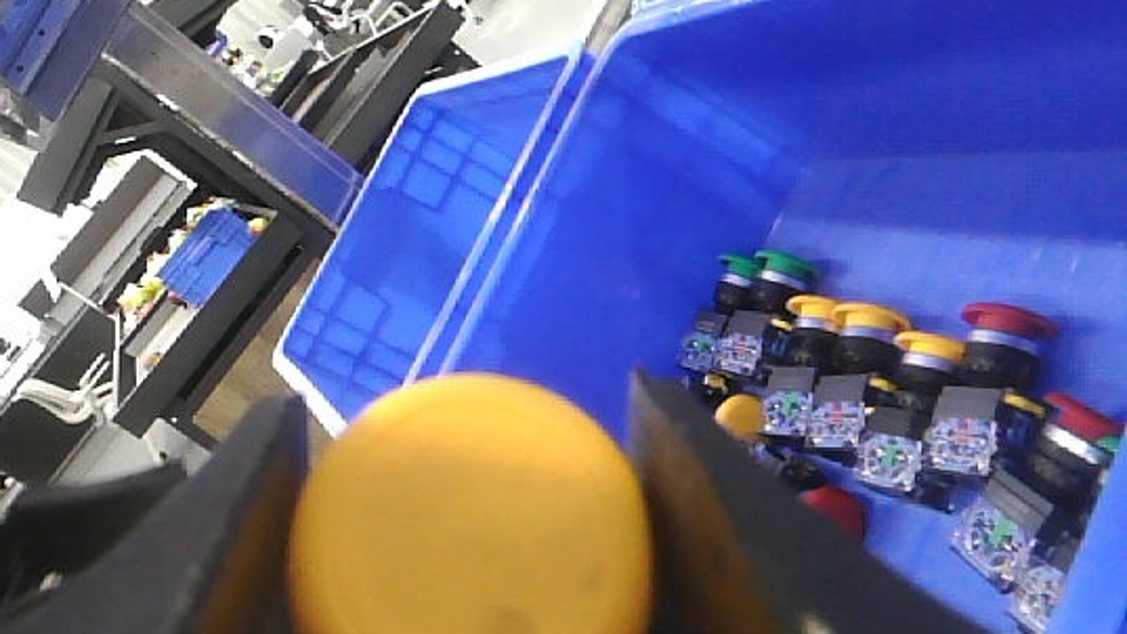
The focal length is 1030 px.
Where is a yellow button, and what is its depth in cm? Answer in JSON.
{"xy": [471, 546], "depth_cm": 10.1}
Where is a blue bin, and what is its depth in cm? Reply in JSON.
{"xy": [401, 273], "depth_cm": 101.9}
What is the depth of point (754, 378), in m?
0.568
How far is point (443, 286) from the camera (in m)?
1.024
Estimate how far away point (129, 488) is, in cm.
38.6
